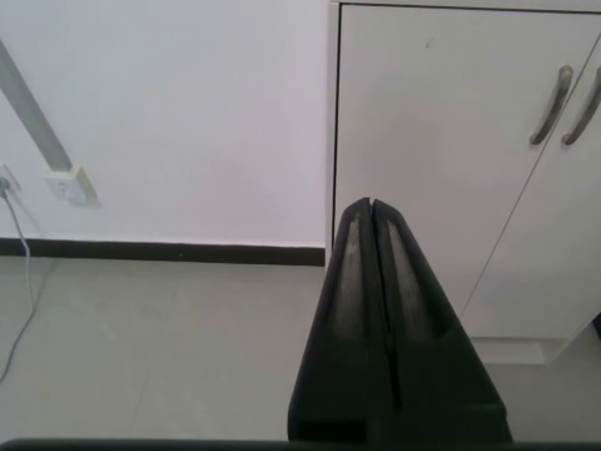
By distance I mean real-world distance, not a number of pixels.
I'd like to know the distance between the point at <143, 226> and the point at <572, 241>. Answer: 101.1 cm
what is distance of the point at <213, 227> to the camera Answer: 113.4 cm
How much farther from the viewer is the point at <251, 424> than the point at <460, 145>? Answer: 44.5 cm
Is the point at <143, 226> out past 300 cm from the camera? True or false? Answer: False
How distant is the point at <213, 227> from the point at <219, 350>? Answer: 32.2 cm
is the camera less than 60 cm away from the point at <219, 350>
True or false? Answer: False
